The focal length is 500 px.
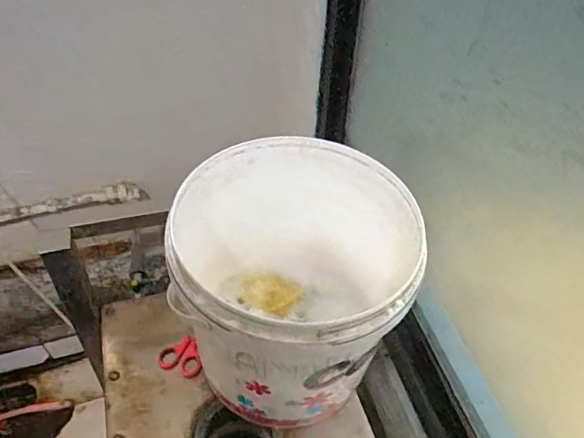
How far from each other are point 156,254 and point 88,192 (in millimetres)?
270

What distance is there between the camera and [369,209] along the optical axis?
72.3cm

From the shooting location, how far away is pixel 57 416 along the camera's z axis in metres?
1.341

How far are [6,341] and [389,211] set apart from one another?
3.648ft

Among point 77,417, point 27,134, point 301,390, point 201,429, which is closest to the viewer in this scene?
point 301,390

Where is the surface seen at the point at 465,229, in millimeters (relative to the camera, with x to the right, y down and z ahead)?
(215, 13, 611)

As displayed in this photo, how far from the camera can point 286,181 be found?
2.359 feet

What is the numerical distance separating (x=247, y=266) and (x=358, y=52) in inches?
15.44

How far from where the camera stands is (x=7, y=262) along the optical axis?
1.117 metres

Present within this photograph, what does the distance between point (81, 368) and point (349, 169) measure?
1128 mm

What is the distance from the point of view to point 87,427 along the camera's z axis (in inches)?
52.70

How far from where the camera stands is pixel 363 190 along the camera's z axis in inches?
27.98

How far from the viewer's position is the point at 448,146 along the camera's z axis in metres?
0.609

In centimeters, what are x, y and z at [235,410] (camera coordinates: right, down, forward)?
(-8.0, 27.5, 71.9)

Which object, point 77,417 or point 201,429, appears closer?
point 201,429

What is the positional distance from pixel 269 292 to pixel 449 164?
352 millimetres

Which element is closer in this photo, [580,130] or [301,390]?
[580,130]

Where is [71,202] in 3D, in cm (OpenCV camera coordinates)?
(-46.3, -3.4, 105.3)

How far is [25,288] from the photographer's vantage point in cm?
117.6

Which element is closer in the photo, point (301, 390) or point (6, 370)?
point (301, 390)

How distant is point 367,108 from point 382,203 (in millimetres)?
239

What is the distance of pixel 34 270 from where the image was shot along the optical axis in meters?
1.156

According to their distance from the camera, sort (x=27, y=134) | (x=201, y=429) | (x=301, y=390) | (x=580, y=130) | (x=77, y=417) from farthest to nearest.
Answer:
(x=77, y=417), (x=27, y=134), (x=201, y=429), (x=301, y=390), (x=580, y=130)
